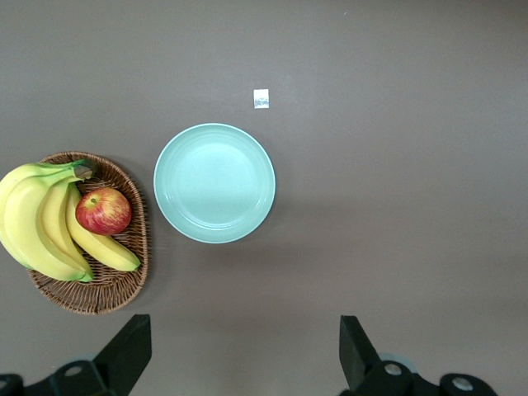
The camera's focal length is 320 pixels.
Question: Is the plate located at <213, 172>'s width under 50 centimetres? Yes or no?
Answer: Yes

Question: From where this photo was taken, how far away is the plate located at <213, 172>?
Answer: About 53.5 centimetres from the camera.

Question: Give the 3D distance separating the plate located at <213, 172> and the brown wicker basket located at <112, 289>.
Answer: About 27.3 centimetres, straight-line.

Question: Tell me the distance from the viewpoint to the brown wicker basket.
Answer: The camera is 55.9 centimetres from the brown wicker basket.

